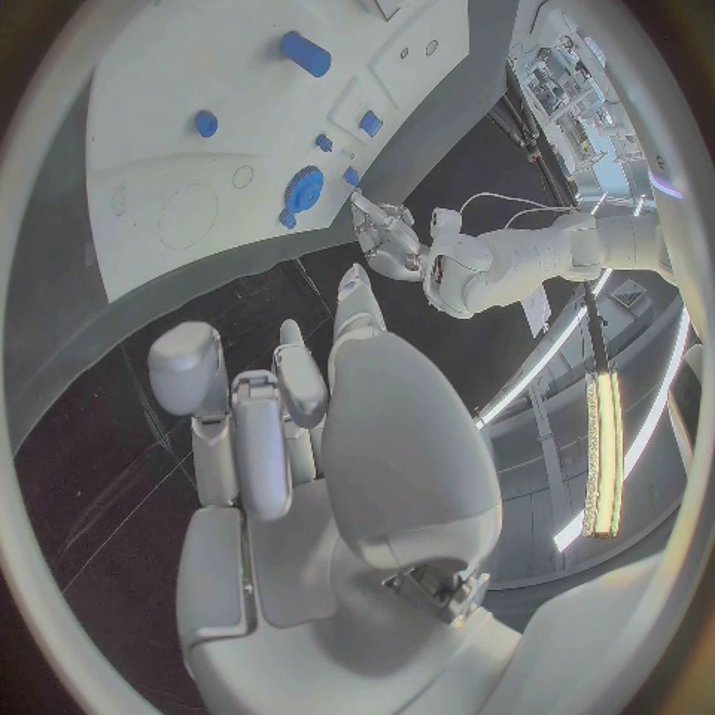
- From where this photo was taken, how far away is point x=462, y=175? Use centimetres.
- 60.9 cm
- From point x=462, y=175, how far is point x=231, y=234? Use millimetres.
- 856 mm
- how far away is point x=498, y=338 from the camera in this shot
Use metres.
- 1.002 m
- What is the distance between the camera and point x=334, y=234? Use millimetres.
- 475 mm
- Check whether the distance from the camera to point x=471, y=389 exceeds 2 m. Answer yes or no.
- no
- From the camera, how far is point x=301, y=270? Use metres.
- 0.901 m
